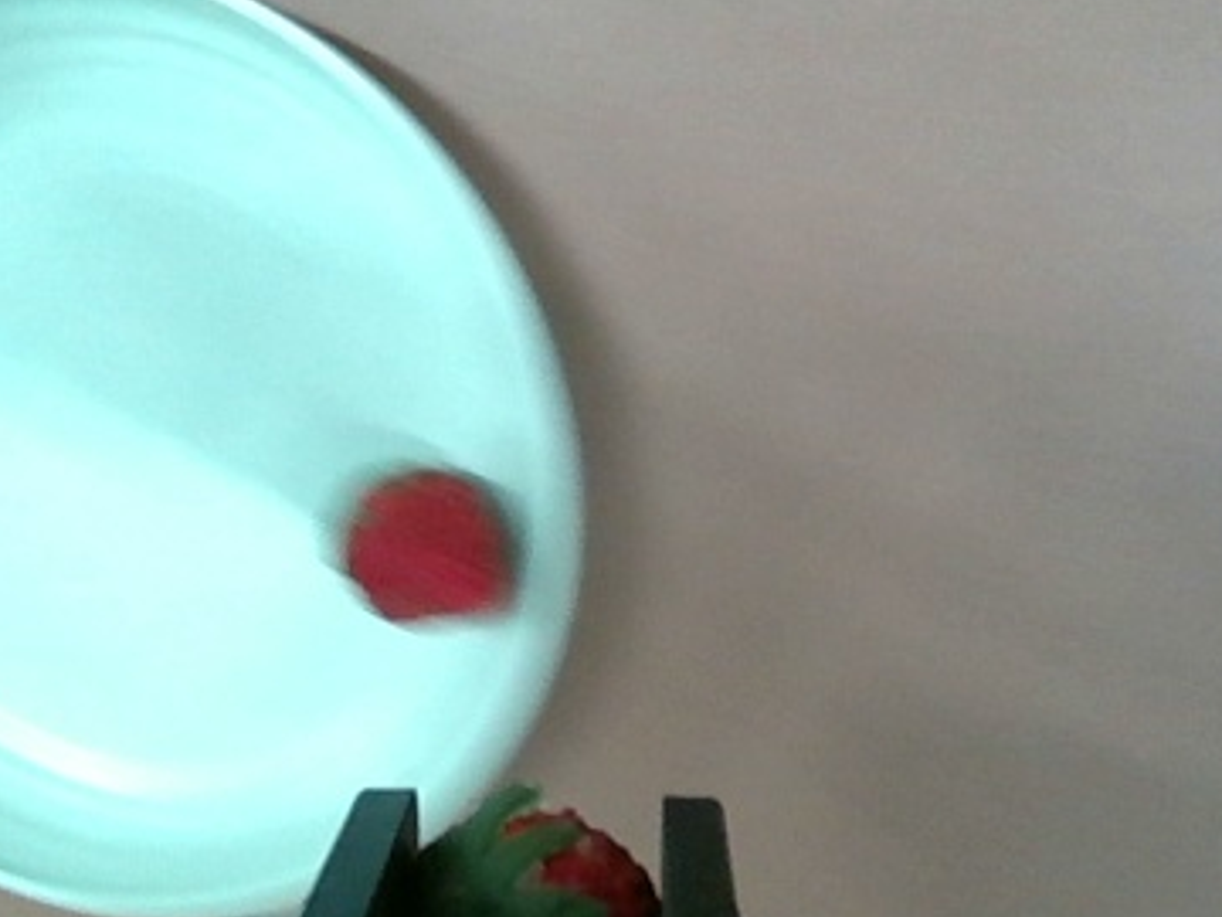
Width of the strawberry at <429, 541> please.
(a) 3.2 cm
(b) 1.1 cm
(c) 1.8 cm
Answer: a
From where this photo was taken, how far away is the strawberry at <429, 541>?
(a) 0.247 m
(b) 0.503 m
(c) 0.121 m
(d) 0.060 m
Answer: a
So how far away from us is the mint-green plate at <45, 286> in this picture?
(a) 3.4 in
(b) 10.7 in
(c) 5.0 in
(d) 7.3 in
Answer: b
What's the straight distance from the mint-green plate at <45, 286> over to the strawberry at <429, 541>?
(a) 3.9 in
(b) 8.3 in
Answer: a
